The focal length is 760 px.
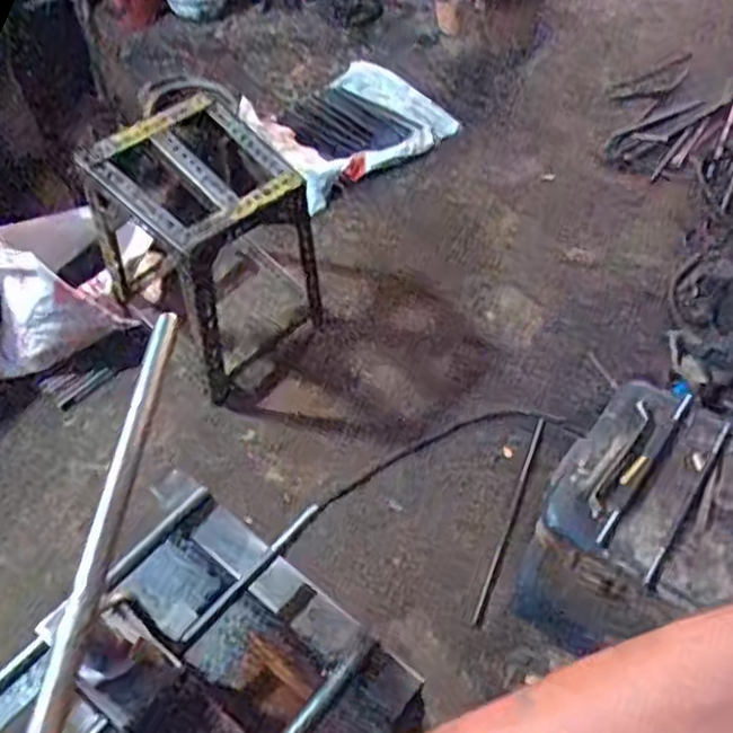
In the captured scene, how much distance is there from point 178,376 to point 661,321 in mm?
1045

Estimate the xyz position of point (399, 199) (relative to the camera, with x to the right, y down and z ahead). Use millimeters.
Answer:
(95, -480, 2191)

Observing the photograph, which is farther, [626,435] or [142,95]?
[142,95]

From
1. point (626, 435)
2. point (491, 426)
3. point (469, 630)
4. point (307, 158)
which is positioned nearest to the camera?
point (626, 435)

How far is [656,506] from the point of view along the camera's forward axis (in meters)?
1.06

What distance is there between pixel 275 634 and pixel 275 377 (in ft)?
3.24

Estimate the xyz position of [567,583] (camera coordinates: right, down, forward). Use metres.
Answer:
(0.288, 0.310, 1.092)

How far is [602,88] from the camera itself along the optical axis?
8.388ft

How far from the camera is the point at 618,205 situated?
2.07 metres

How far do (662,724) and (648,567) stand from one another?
0.74 m

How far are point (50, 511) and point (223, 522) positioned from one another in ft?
3.19

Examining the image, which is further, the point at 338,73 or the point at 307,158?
the point at 338,73

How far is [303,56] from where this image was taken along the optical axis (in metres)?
2.44

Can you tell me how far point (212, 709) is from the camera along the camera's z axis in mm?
572

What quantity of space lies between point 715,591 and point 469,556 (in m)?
0.47

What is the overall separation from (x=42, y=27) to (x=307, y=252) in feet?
2.28

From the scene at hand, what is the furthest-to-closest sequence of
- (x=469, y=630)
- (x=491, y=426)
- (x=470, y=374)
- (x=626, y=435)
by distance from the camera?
(x=470, y=374)
(x=491, y=426)
(x=469, y=630)
(x=626, y=435)

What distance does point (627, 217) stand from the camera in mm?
2110

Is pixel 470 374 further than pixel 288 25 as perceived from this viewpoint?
No

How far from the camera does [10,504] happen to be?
1.50 meters

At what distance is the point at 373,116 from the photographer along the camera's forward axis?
7.639 ft

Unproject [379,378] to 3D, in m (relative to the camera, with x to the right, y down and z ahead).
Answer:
(0.028, 0.025, 1.641)

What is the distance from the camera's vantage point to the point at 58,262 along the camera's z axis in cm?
148.4
